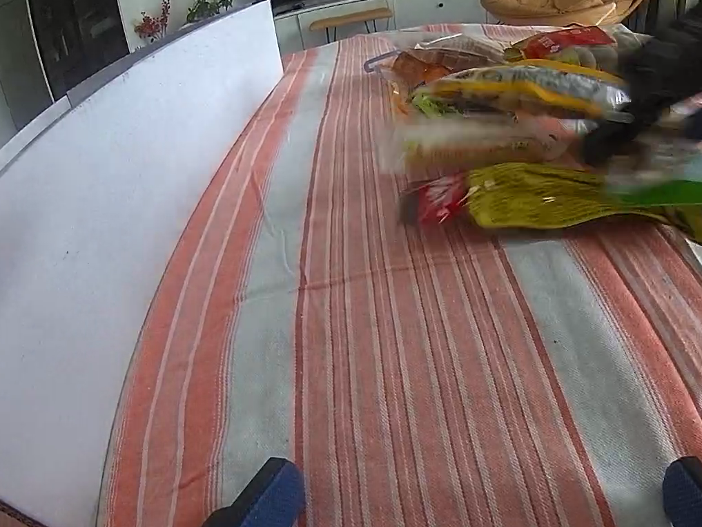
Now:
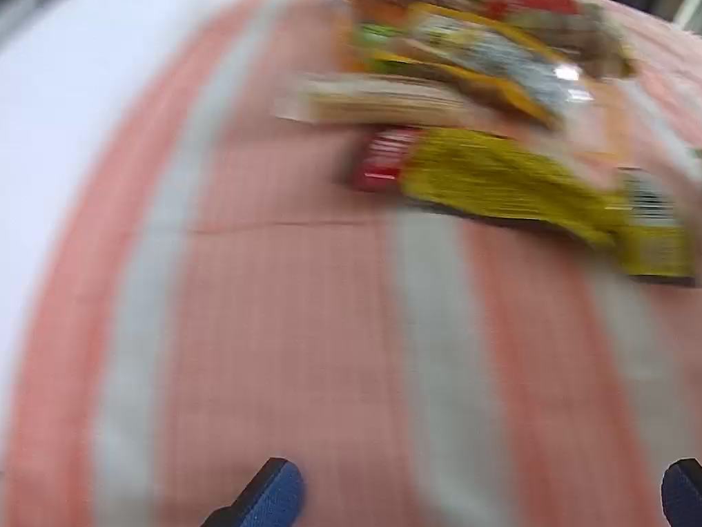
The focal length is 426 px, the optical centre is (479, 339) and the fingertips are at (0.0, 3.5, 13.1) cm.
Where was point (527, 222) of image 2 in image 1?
[596, 221]
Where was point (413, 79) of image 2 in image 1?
[472, 125]
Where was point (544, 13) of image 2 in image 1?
[581, 48]
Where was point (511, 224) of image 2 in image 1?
[583, 229]
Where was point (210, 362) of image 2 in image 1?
[332, 408]
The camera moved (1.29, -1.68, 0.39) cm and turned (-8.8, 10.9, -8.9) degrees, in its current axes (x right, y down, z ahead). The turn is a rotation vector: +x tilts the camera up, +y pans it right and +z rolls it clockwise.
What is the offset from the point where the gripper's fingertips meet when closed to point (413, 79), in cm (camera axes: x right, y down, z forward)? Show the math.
Match in image 1: (472, 125)
Lens distortion: too large to triangulate
Depth by eye ≈ 18.8 cm
Right of the camera ≈ -3.4 cm
Down from the camera ≈ -13.3 cm
From the fingertips = (right, down, depth) − fingertips = (-3.4, -13.3, 18.8) − (0.0, 3.5, 13.1) = (-3.4, -16.8, 5.7) cm
Is that point where the fingertips would close? no
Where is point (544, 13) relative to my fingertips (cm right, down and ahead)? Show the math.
Match in image 1: (581, 48)
Lens distortion: too large to triangulate
Depth by eye ≈ 21.8 cm
Right of the camera ≈ 4.3 cm
Down from the camera ≈ -21.5 cm
From the fingertips = (right, down, depth) − fingertips = (4.3, -21.5, 21.8) − (0.0, 3.5, 13.1) = (4.3, -25.0, 8.7) cm
Is that point where the fingertips would close? no
